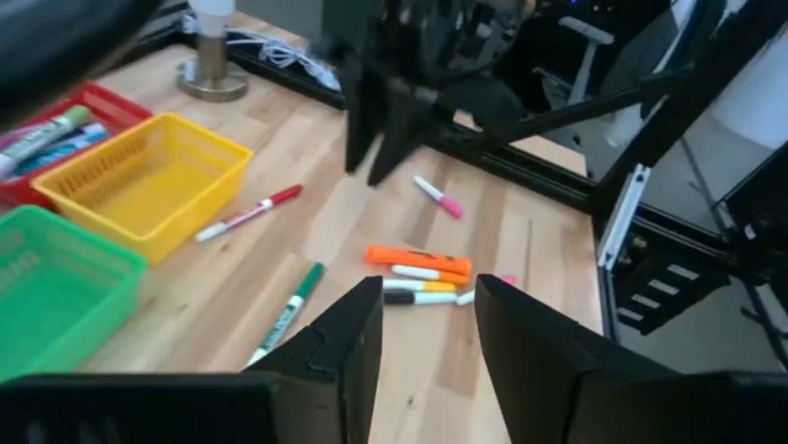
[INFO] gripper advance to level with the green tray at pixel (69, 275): 20.5 centimeters.
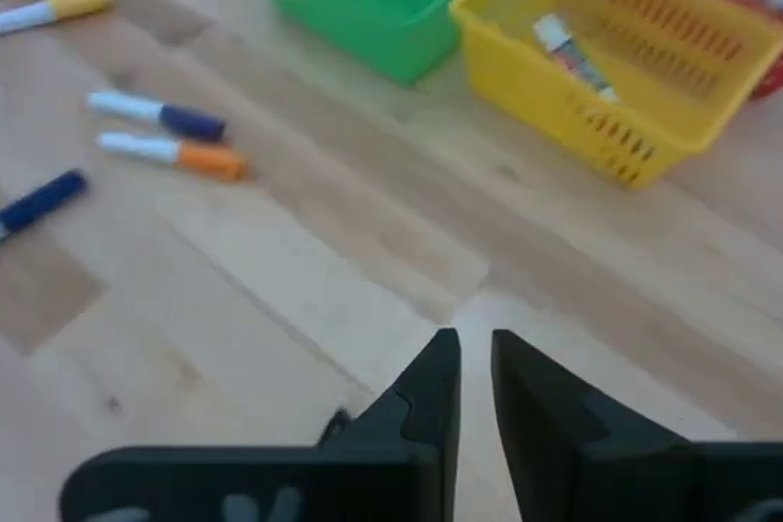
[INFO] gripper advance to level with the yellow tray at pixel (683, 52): 22.2 centimeters.
